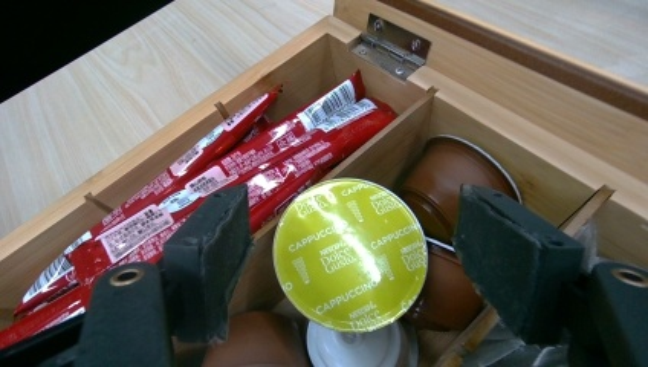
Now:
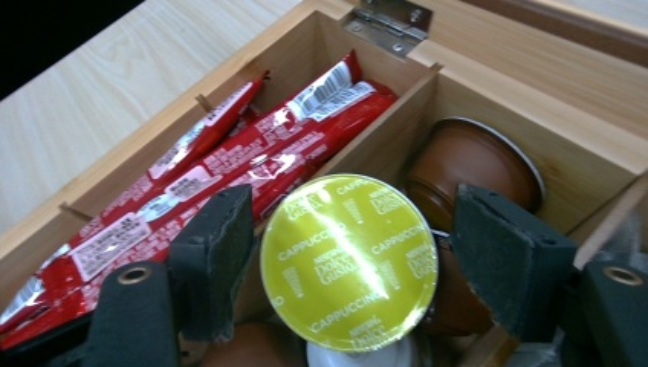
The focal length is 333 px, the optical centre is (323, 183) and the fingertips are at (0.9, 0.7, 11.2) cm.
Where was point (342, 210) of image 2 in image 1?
[346, 210]
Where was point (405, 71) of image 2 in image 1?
[405, 92]
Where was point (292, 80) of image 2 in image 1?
[301, 93]
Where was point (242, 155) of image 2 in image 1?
[255, 158]
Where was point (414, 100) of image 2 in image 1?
[412, 118]
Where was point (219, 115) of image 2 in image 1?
[237, 121]
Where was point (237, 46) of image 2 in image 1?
[247, 59]
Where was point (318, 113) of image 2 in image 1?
[325, 125]
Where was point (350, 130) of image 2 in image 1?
[354, 141]
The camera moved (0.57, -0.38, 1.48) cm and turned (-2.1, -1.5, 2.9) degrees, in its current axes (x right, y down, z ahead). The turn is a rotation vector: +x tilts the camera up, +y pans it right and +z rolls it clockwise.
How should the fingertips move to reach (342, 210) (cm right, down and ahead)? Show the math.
Same point in image 1: (346, 210)
Lens distortion: small
With the camera's turn undone = (346, 210) rotated by (2.1, 1.5, -2.9) degrees = (356, 196)
Parallax in x = 356 − 342 = 14 px
Pixels from centre = 356 − 323 = 33 px
Depth = (focal length × move right − pixels from centre × move ahead) / parallax = (333 × 0.57 − 33 × 1.48) / 14 = (189.81 − 48.84) / 14 = 140.97 / 14 = 10.1 cm
Right of the camera = (x − centre x) × depth / focal length = (342 − 323) × 10.1 / 333 = 0.6 cm
Down from the camera = (y − centre y) × depth / focal length = (210 − 183) × 10.1 / 333 = 0.8 cm
From the fingertips = (right, down, depth) − fingertips = (0.6, 0.8, 10.1) − (0.9, 0.7, 11.2) = (-0.3, 0.1, -1.1) cm
Would closing now pinch that exact spot? yes
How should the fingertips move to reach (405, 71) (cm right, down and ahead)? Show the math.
Same point in image 1: (405, 92)
Lens distortion: small
With the camera's turn undone = (405, 92) rotated by (2.1, 1.5, -2.9) degrees = (410, 74)
Parallax in x = 410 − 405 = 5 px, too small to triangulate
Depth ≈ 13.4 cm
Right of the camera = (x − centre x) × depth / focal length = (405 − 323) × 13.4 / 333 = 3.3 cm
Down from the camera = (y − centre y) × depth / focal length = (71 − 183) × 13.4 / 333 = -4.5 cm
From the fingertips = (right, down, depth) − fingertips = (3.3, -4.5, 13.4) − (0.9, 0.7, 11.2) = (2.4, -5.2, 2.2) cm
Would closing now pinch that exact spot? no
